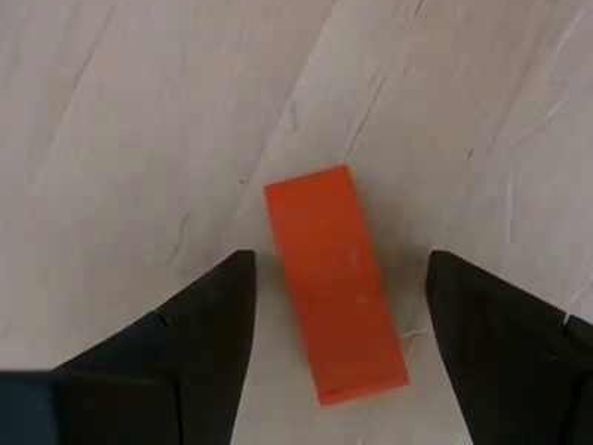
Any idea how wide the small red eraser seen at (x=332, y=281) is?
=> roughly 0.7 in
